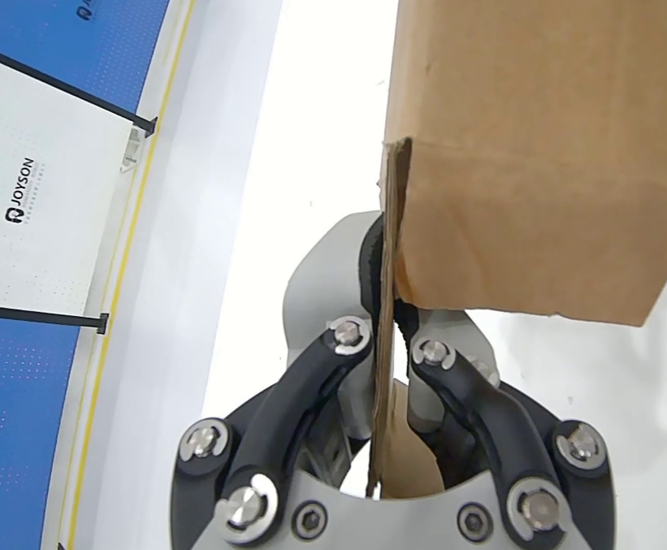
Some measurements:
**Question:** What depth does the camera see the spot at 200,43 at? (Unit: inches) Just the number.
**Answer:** 99.9

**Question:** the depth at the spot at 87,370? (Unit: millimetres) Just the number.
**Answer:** 2456

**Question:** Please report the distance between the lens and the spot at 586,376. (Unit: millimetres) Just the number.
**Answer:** 233

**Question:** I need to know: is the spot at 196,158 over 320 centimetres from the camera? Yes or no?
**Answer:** No

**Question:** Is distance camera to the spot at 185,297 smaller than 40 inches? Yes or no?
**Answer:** No

